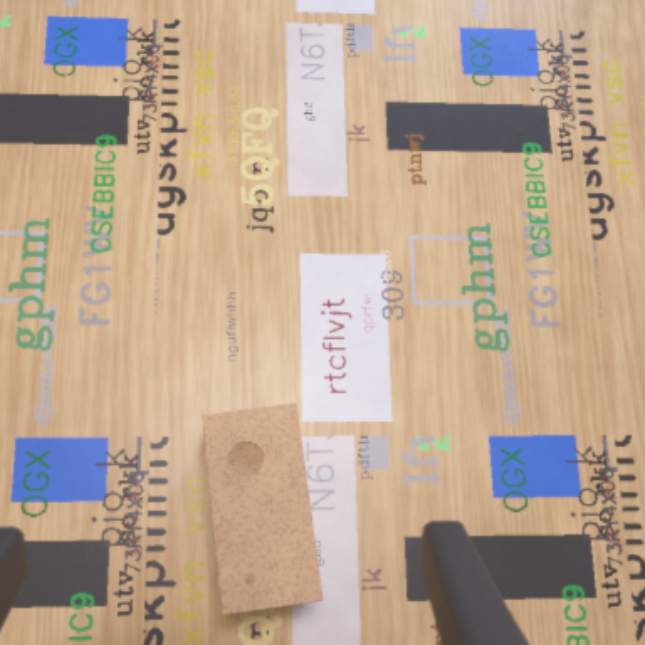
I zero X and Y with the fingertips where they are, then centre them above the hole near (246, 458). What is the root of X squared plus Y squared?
approximately 3.1 cm
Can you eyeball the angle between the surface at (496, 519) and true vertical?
approximately 90 degrees
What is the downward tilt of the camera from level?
approximately 75 degrees
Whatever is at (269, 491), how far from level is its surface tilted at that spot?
approximately 0 degrees
